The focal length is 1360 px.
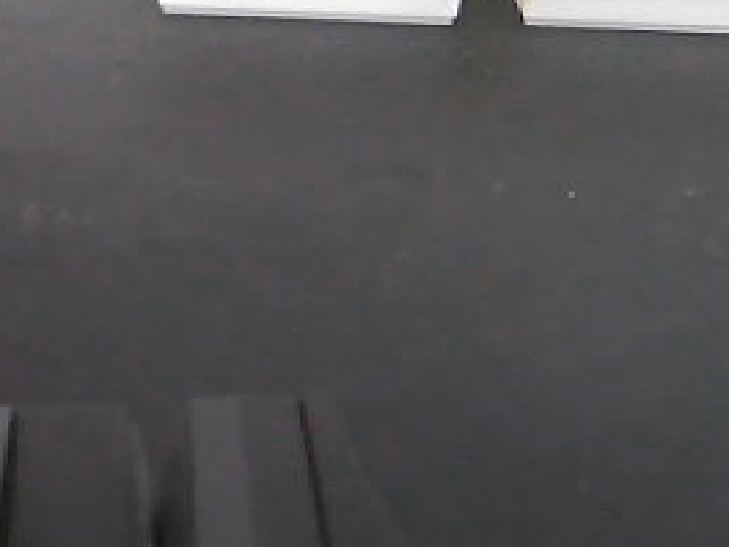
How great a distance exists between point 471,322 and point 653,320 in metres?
0.055

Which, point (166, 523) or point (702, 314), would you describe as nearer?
point (166, 523)

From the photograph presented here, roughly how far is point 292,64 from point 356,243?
0.127m

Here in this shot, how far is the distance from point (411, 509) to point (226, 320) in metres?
0.086

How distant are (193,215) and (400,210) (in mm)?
70

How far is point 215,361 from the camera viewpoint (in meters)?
0.382

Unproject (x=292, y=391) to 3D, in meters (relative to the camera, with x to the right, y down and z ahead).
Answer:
(-0.019, 0.032, 0.375)

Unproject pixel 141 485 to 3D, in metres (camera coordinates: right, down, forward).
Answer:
(-0.016, 0.016, 0.101)

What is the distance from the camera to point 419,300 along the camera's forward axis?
1.378 ft

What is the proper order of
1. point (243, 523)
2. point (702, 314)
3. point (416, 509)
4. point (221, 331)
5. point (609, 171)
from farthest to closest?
point (609, 171) > point (702, 314) > point (221, 331) > point (416, 509) > point (243, 523)

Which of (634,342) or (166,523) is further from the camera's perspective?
(634,342)

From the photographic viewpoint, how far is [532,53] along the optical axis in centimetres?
57.3

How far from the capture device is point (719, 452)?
1.249ft

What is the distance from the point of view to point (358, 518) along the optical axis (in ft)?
0.326

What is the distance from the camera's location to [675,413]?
392 mm

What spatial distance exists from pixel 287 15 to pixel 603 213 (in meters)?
0.177

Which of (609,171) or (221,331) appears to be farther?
(609,171)

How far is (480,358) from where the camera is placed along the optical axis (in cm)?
40.0

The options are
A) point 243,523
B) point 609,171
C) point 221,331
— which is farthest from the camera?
point 609,171

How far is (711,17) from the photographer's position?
597 mm

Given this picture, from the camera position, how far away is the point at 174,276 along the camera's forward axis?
414mm

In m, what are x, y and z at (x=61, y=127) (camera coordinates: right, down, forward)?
(-0.108, -0.053, 0.481)

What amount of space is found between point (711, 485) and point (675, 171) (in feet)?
0.538
